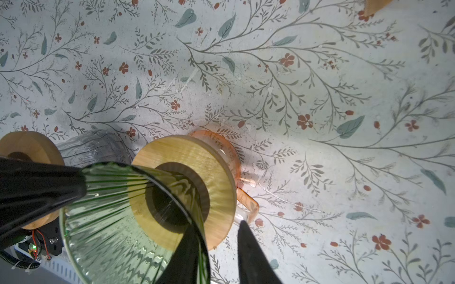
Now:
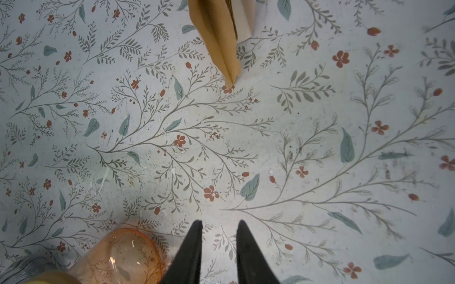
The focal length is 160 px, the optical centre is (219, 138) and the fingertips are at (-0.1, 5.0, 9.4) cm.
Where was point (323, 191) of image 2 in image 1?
[425, 149]
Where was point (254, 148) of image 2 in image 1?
[369, 88]
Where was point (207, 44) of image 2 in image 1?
out of view
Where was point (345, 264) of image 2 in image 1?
[416, 214]
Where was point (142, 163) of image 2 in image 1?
[237, 73]
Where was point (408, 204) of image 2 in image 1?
out of view
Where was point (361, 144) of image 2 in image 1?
out of view
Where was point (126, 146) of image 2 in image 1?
[223, 50]
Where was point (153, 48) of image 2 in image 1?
out of view
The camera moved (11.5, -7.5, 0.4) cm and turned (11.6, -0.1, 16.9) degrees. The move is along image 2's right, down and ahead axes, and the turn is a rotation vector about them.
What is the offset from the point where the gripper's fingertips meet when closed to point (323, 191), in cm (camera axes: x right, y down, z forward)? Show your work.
Same point in image 1: (425, 149)
Lens distortion: small
With the camera's turn undone = (425, 149) rotated by (-11.6, 0.1, -16.9) degrees = (424, 120)
Shift in x = 424 - 323 = 101 px
Pixels from centre = 424 - 219 = 205 px
Depth = (focal length · move right - pixels from centre · move ahead) / shift = (160 · 11.5 - 205 · 0.4) / 101 = (1840 - 82) / 101 = 1758 / 101 = 17.4 cm
Right of the camera ≈ 11.3 cm
Down from the camera ≈ 5.4 cm
Offset = (right, down, depth) - fingertips = (11.3, 5.4, 17.4) - (-0.1, 5.0, 9.4) = (11.4, 0.4, 8.0) cm
Between the fingers? no
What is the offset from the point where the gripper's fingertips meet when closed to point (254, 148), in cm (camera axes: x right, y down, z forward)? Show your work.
Same point in image 1: (369, 88)
Lens distortion: small
With the camera's turn undone = (369, 88) rotated by (-11.6, 0.1, -16.9) degrees = (345, 83)
Shift in x = 345 - 254 = 91 px
Pixels from centre = 345 - 219 = 126 px
Depth = (focal length · move right - pixels from centre · move ahead) / shift = (160 · 11.5 - 126 · 0.4) / 91 = (1840 - 50.4) / 91 = 1789.6 / 91 = 19.7 cm
Right of the camera = (x - centre x) · depth / focal length = (254 - 219) · 19.7 / 160 = 4.3 cm
Down from the camera = (y - centre y) · depth / focal length = (148 - 138) · 19.7 / 160 = 1.2 cm
Offset = (right, down, depth) - fingertips = (4.3, 1.2, 19.7) - (-0.1, 5.0, 9.4) = (4.4, -3.8, 10.3) cm
Between the fingers? no
